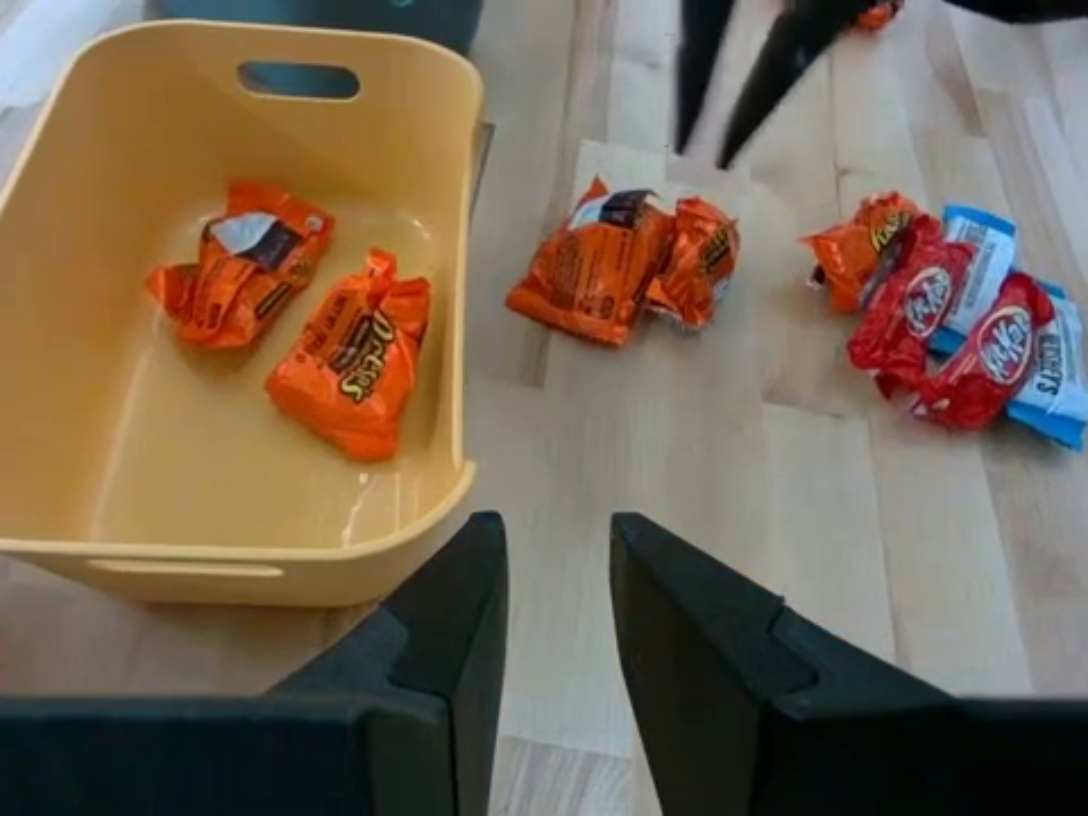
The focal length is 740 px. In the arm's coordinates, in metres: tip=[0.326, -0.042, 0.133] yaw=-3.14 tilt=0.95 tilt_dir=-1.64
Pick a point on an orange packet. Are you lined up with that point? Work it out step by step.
Orange packet: pixel (338, 386)
Going straight down, the gripper lands at: (483, 730)
Error right in the image ≈ -0.055 m
Error up in the image ≈ 0.105 m
Image right, in the arm's axes = (cos(yaw), sin(yaw)) = (cos(-3.14), sin(-3.14)) = (-1.000, -0.002)
Image up, in the arm's axes = (-sin(yaw), cos(yaw)) = (0.002, -1.000)
Move = error right · image right + error up · image up = -0.055 · (-1.000, -0.002) + 0.105 · (0.002, -1.000) = (0.055, -0.105) m
Goal = tip + move = (0.326, -0.042) + (0.055, -0.105) = (0.381, -0.147) m
Length of the move = √(0.055² + (-0.105)²) = 0.119 m
Lined up (within 0.02 m)? 0.119 ≥ 0.02, so no
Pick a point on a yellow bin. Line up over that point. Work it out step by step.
Yellow bin: pixel (91, 452)
Going straight down, the gripper lands at: (483, 730)
Error right in the image ≈ -0.138 m
Error up in the image ≈ 0.085 m
Image right, in the arm's axes = (cos(yaw), sin(yaw)) = (cos(-3.14), sin(-3.14)) = (-1.000, -0.002)
Image up, in the arm's axes = (-sin(yaw), cos(yaw)) = (0.002, -1.000)
Move = error right · image right + error up · image up = -0.138 · (-1.000, -0.002) + 0.085 · (0.002, -1.000) = (0.138, -0.085) m
Goal = tip + move = (0.326, -0.042) + (0.138, -0.085) = (0.464, -0.127) m
Length of the move = √(0.138² + (-0.085)²) = 0.162 m
Lined up already (within 0.02 m)? 0.162 ≥ 0.02, so no
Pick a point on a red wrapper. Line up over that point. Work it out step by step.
Red wrapper: pixel (969, 393)
Going straight down, the gripper lands at: (483, 730)
Error right in the image ≈ 0.185 m
Error up in the image ≈ 0.121 m
Image right, in the arm's axes = (cos(yaw), sin(yaw)) = (cos(-3.14), sin(-3.14)) = (-1.000, -0.002)
Image up, in the arm's axes = (-sin(yaw), cos(yaw)) = (0.002, -1.000)
Move = error right · image right + error up · image up = 0.185 · (-1.000, -0.002) + 0.121 · (0.002, -1.000) = (-0.185, -0.121) m
Goal = tip + move = (0.326, -0.042) + (-0.185, -0.121) = (0.141, -0.163) m
Length of the move = √((-0.185)² + (-0.121)²) = 0.221 m
Lined up already (within 0.02 m)? 0.221 ≥ 0.02, so no
